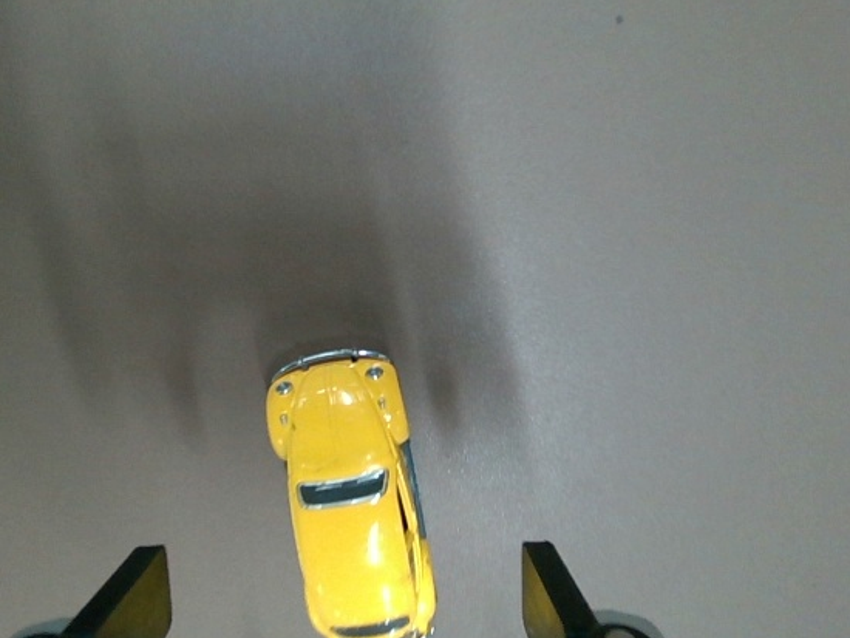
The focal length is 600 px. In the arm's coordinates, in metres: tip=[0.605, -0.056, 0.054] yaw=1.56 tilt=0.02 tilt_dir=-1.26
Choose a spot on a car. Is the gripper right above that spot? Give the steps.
Car: at (345, 505)
Where the gripper would land: (351, 528)
Gap right in the picture ~ -0.001 m
Gap up in the picture ~ 0.007 m
Picture right, in the arm's axes = (cos(yaw), sin(yaw)) = (cos(1.56), sin(1.56)) = (0.011, 1.000)
Picture up, in the arm's axes = (-sin(yaw), cos(yaw)) = (-1.000, 0.011)
Move = gap right * picture right + gap up * picture up = -0.001 * (0.011, 1.000) + 0.007 * (-1.000, 0.011) = (-0.007, -0.001) m
Target = tip + move = (0.605, -0.056) + (-0.007, -0.001) = (0.598, -0.057) m
Length of the move = sqrt((-0.007)**2 + (-0.001)**2) = 0.007 m
Lined up (within 0.02 m)? 0.007 < 0.02, so yes
